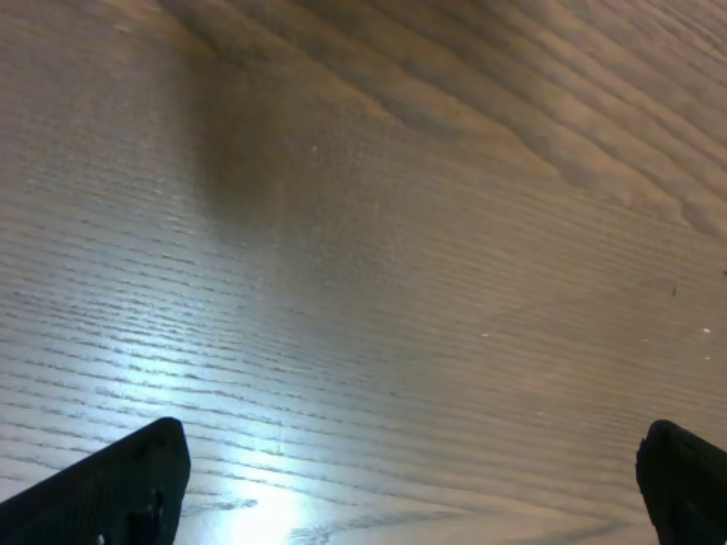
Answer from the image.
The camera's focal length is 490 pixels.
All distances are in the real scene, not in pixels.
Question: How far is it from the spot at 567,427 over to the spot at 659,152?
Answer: They're about 0.156 m apart.

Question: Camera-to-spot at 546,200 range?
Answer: Depth: 0.233 m.

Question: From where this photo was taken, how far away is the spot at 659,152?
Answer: 0.241 m or so.

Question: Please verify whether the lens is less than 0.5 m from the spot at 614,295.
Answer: Yes

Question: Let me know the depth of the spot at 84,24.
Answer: Its depth is about 0.182 m.

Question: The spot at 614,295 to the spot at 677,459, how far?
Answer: 0.193 m

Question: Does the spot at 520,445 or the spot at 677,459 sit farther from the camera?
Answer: The spot at 520,445, it's more distant.

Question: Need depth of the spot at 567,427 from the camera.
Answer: I'd say 0.263 m.

